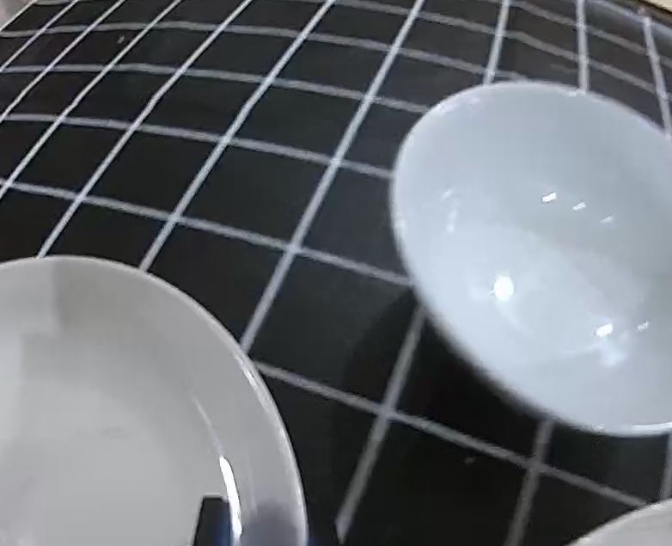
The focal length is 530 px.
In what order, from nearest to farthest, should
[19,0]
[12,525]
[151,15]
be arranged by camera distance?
[12,525] → [151,15] → [19,0]

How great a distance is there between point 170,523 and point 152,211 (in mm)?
130

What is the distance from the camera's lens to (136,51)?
277mm

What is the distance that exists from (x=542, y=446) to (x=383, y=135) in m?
0.141

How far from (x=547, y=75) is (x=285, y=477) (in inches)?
9.71

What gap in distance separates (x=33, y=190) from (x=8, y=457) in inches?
5.49

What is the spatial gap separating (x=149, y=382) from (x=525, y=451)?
0.369ft

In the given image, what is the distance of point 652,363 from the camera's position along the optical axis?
0.132m

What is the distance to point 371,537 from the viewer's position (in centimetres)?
13.6

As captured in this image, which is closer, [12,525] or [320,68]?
[12,525]

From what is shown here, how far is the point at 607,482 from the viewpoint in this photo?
0.142 meters

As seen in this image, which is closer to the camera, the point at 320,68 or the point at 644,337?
the point at 644,337

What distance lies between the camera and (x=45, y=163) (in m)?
0.228

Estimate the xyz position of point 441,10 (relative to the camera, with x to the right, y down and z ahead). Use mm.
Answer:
(67, -161, 288)

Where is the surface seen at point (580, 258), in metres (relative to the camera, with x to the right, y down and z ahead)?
(0.082, -0.008, 0.164)

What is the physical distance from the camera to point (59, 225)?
0.204 m

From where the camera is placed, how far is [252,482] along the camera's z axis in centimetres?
10.7

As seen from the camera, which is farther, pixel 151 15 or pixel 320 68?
pixel 151 15

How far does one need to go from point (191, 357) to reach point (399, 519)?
0.075 metres

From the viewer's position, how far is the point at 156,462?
121 millimetres

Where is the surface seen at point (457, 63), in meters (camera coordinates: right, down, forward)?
(0.065, -0.111, 0.256)

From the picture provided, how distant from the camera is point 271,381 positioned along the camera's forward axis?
0.534 ft

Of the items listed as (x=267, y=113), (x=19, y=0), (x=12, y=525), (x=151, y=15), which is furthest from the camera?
(x=19, y=0)
